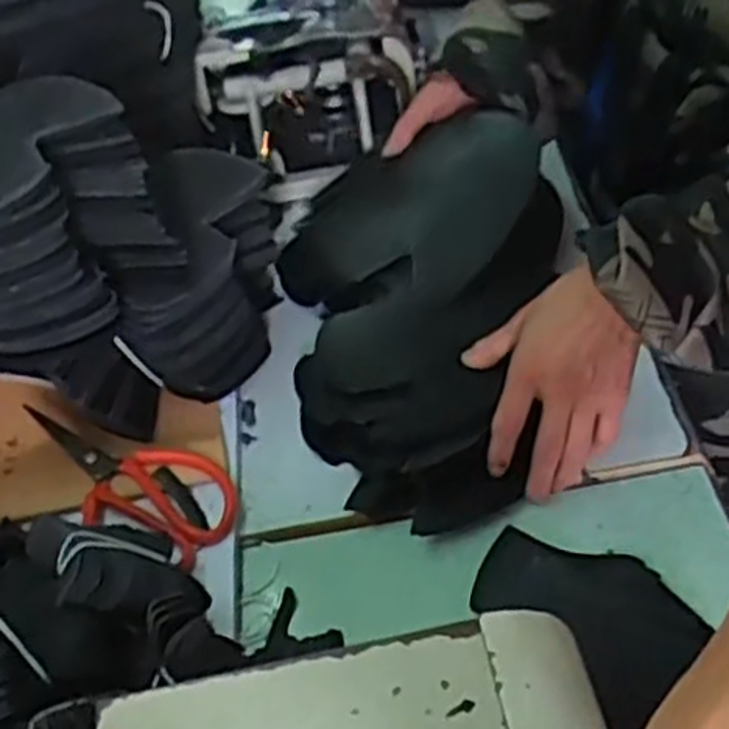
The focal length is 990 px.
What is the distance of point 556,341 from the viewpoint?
2.071 feet

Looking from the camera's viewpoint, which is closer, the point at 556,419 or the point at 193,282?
the point at 556,419

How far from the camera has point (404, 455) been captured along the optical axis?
668 millimetres

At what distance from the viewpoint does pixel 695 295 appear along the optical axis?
1.996ft

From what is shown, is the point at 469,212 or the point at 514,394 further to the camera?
the point at 469,212

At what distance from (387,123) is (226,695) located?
0.603 metres

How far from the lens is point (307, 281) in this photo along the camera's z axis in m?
0.810

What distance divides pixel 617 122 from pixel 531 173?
0.282 ft

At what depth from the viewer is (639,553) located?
2.025ft

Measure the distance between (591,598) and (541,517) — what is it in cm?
8.4

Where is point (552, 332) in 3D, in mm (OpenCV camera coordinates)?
(120, -20, 634)

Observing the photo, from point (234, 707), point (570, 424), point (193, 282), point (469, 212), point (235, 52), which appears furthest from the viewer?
point (235, 52)

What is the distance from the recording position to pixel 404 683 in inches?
16.75

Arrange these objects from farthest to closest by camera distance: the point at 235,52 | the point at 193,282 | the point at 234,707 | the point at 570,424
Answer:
the point at 235,52 → the point at 193,282 → the point at 570,424 → the point at 234,707

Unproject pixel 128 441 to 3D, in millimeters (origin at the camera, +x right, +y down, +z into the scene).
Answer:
(-174, 58, 741)

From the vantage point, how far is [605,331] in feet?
2.019

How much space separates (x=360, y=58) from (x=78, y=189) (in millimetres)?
328

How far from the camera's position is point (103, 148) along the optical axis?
659 mm

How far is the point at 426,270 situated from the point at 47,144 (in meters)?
0.277

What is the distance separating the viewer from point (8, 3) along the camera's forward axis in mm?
779

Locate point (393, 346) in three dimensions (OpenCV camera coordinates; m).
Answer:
(0.021, -0.012, 0.713)

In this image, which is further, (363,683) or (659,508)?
(659,508)

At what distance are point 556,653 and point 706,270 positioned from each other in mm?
277
